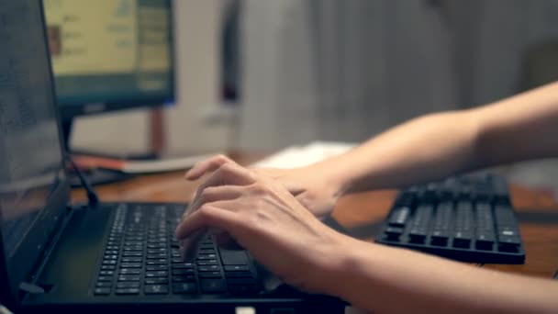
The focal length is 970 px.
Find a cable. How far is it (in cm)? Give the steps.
Pixel: (83, 183)
Edge pixels: (66, 153), (96, 204)
Span in pixels = sqrt((96 - 66)^2 + (204 - 153)^2) = 59 px
Actual span: about 6.5 cm
Depth = focal length * actual span / span in pixels = 970 * 6.5 / 59 = 106.9 cm
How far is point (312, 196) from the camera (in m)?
1.05
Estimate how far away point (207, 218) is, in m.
0.85
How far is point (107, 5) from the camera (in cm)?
138.6
